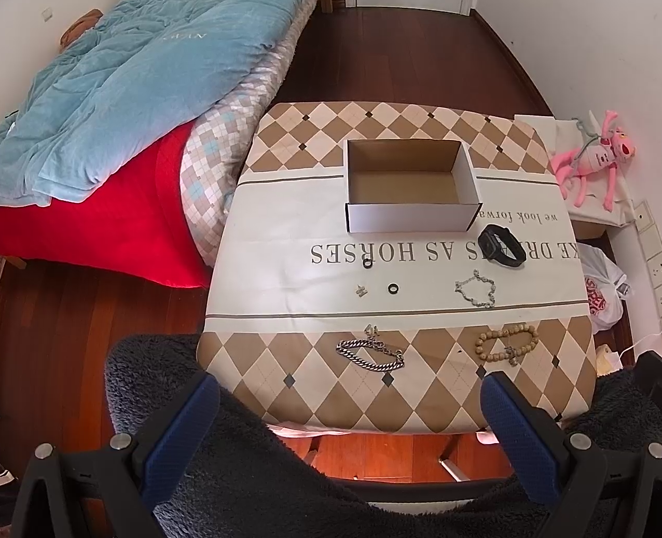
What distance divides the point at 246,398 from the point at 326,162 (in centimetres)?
38.8

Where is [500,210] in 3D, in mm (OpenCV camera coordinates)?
(272, -97, 455)

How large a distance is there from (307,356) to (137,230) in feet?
1.54

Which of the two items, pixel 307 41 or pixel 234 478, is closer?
pixel 234 478

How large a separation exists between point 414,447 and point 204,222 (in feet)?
2.34

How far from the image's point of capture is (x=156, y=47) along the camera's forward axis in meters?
0.47

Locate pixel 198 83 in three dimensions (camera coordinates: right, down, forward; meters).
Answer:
(-0.255, -0.354, 0.496)

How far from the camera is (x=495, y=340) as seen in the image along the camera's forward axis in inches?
14.73

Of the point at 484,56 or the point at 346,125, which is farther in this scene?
the point at 484,56

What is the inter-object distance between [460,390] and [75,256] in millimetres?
989

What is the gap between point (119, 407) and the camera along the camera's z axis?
28.2 cm

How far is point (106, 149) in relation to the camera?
0.42m

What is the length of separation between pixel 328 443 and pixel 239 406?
483mm

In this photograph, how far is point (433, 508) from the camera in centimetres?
30.1

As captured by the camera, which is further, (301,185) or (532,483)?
(301,185)

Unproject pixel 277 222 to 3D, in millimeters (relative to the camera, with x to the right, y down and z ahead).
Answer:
(-82, -71, 476)

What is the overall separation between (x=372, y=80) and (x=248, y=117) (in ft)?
3.27

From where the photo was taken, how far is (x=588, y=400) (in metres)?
0.32

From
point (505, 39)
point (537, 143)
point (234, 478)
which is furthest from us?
point (505, 39)

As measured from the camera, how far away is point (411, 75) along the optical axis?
4.391 feet

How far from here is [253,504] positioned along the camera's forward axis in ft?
0.79

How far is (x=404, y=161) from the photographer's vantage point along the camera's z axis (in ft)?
1.55

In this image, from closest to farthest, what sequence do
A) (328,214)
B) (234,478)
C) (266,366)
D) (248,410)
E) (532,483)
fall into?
(532,483), (234,478), (248,410), (266,366), (328,214)
